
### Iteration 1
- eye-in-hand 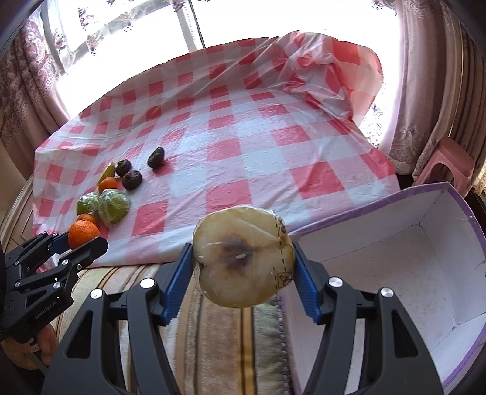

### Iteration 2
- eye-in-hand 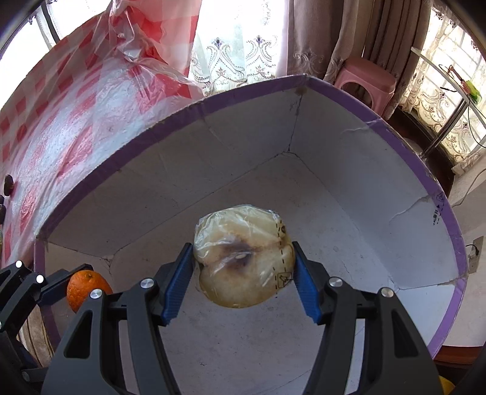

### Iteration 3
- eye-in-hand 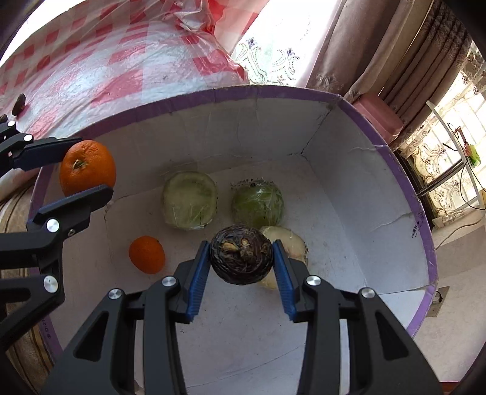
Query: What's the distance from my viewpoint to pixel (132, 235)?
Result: 18.3 centimeters
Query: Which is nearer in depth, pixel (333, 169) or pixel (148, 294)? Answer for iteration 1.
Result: pixel (148, 294)
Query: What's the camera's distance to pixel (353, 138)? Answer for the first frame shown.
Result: 25.7 centimeters
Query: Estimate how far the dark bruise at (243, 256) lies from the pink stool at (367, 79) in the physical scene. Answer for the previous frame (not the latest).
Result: 92.8 centimeters
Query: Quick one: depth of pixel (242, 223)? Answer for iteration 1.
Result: 10.8 centimeters
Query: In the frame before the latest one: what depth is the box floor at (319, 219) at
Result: 19.9 centimeters
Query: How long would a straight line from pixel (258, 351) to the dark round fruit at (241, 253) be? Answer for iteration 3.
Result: 14.4 centimeters
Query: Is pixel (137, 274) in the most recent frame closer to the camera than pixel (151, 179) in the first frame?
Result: yes
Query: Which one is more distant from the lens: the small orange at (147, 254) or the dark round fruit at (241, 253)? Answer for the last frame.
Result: the small orange
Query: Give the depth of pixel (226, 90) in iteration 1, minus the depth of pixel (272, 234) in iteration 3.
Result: 34.0 centimeters
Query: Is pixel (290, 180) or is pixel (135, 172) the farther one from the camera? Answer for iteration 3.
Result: pixel (290, 180)
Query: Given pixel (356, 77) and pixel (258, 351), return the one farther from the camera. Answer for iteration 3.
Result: pixel (356, 77)
